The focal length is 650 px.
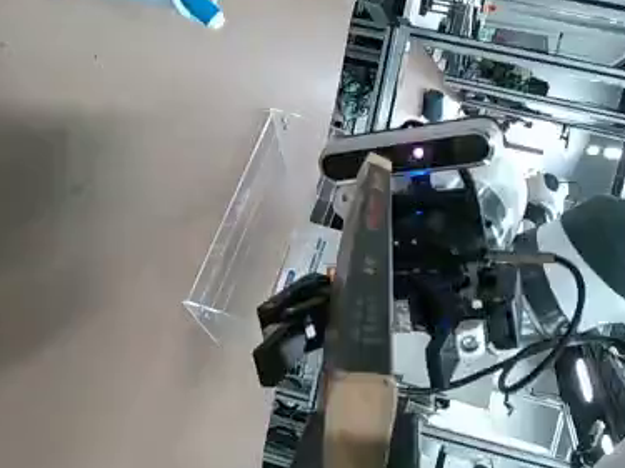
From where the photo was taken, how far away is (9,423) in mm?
563

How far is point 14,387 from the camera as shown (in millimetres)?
559

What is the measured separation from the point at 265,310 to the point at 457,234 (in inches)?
4.68

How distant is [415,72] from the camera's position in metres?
2.209

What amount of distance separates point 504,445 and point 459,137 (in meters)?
1.854

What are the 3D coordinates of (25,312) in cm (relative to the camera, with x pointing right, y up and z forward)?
(-22.7, -6.3, 54.9)

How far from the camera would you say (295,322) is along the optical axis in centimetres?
36.0

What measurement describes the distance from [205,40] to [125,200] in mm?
204

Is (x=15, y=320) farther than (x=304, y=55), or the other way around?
(x=304, y=55)

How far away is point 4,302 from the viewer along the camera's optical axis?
1.716ft

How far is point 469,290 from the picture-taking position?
1.237 ft

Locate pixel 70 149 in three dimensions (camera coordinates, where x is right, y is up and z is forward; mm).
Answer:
(-193, 69, 553)

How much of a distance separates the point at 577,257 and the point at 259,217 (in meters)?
0.614

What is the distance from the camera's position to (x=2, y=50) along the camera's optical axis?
1.516 feet

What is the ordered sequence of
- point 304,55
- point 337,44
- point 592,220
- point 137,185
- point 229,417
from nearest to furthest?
point 592,220 < point 137,185 < point 304,55 < point 229,417 < point 337,44

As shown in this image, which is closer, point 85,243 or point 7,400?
point 7,400

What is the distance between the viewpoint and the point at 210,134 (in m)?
0.794

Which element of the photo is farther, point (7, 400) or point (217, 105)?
point (217, 105)

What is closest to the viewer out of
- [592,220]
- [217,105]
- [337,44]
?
[592,220]

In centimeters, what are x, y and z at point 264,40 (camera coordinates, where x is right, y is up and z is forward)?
(-6.2, 25.6, 87.3)

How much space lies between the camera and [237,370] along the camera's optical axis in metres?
1.093

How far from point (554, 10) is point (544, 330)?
2.758ft

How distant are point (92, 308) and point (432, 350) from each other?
0.372m
